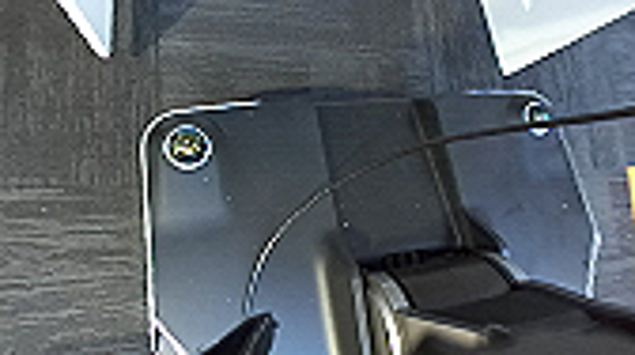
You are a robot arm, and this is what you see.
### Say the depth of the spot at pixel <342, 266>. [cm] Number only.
40.1

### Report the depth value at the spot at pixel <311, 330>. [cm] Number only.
39.5

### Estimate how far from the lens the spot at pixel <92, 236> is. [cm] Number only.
61.4

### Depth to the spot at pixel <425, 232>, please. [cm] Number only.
49.0

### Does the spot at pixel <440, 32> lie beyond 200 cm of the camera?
No

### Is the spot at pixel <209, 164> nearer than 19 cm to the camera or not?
No

